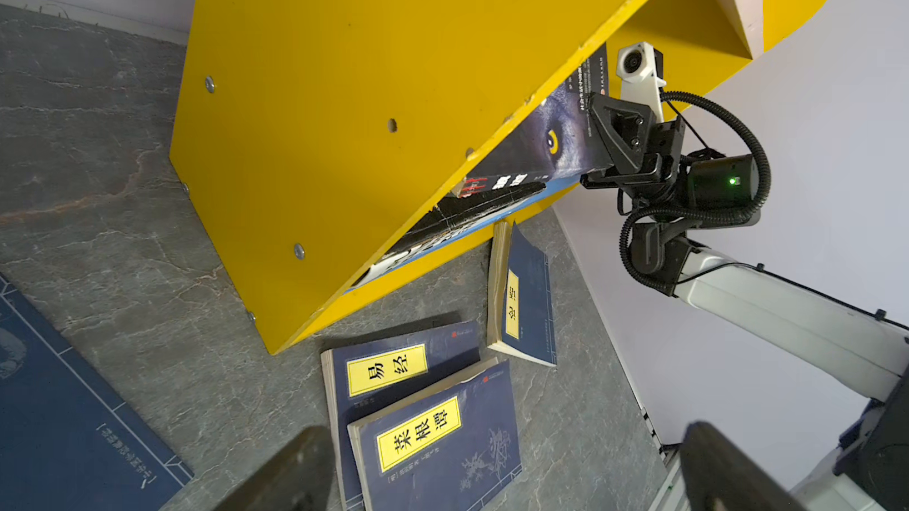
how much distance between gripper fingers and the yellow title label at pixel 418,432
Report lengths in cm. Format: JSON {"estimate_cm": 31.3}
